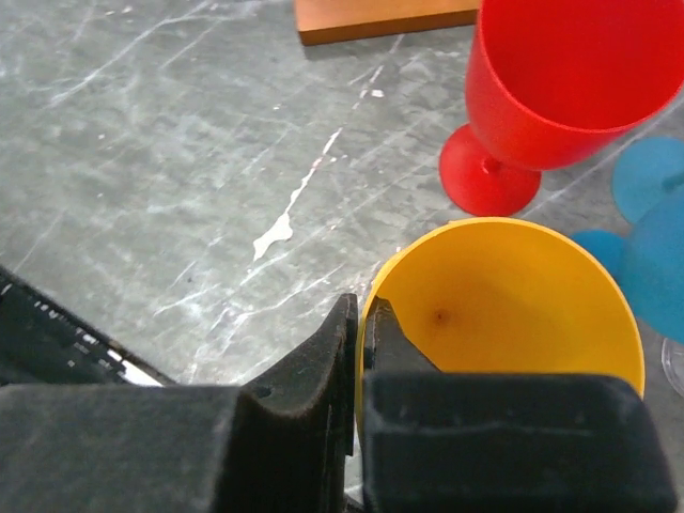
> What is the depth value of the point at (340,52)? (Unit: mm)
About 349 mm
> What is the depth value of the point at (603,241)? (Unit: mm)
About 315 mm
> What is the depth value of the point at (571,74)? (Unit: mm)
About 231 mm
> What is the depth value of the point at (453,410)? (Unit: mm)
About 33 mm
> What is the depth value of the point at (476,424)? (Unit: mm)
About 32 mm
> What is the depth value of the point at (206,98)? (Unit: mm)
About 355 mm
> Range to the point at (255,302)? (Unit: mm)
About 336 mm
